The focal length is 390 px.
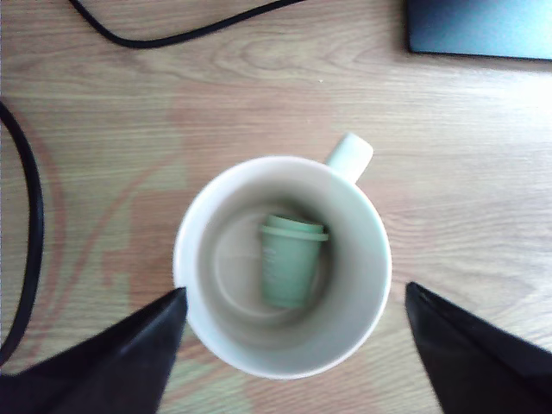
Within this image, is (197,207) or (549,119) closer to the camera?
(197,207)

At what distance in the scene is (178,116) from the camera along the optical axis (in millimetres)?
235

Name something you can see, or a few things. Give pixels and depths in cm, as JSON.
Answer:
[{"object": "pale green coffee capsule", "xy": [292, 260], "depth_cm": 19.8}]

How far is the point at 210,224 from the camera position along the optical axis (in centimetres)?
18.2

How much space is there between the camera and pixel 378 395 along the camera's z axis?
0.719 feet

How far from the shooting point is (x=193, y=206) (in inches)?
5.90

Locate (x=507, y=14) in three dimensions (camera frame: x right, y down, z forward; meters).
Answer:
(0.154, -0.128, 0.260)

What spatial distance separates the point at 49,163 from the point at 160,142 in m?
0.062

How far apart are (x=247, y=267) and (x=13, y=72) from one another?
179 millimetres

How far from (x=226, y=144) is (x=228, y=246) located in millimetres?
62

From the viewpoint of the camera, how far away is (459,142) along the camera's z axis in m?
0.250

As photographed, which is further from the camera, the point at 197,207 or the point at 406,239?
the point at 406,239

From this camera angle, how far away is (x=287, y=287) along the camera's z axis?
20.1 cm

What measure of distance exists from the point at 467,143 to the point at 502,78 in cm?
5.4

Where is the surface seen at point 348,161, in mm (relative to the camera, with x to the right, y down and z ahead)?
(32, -19, 167)

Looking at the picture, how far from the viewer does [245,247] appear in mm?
217

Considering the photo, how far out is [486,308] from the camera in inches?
9.22
